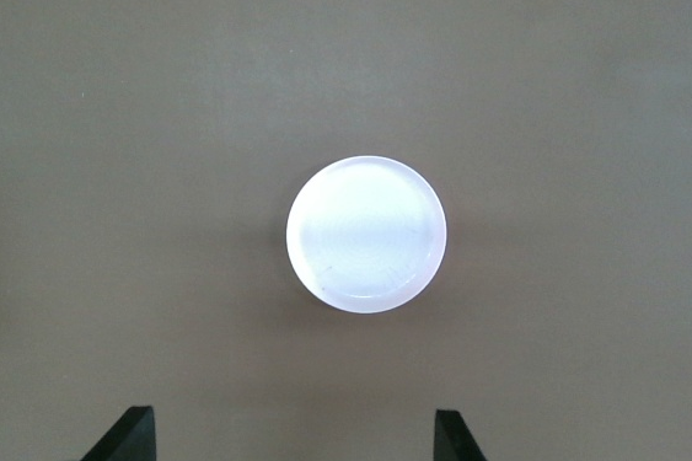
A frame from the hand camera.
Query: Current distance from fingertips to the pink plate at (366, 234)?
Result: approximately 41.3 centimeters
